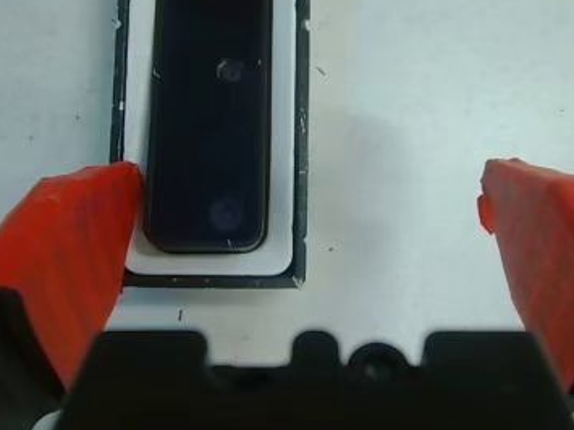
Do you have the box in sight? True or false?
true

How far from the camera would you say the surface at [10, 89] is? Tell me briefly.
Around 140 mm.

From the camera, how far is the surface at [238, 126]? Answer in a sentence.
I'd say 124 mm.

